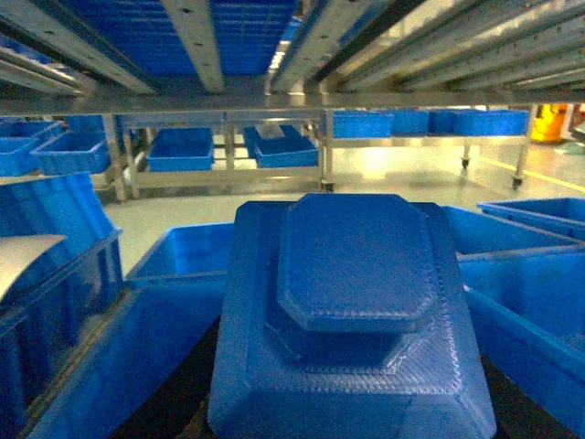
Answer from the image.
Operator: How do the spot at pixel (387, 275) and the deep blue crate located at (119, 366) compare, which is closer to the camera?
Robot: the spot at pixel (387, 275)
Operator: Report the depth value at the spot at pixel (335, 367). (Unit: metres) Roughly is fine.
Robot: 0.06 metres
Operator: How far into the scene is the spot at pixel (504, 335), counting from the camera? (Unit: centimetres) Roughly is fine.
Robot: 44 centimetres
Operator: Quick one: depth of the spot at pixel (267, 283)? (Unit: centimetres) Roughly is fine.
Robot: 7 centimetres
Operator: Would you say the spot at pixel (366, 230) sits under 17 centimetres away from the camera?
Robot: yes
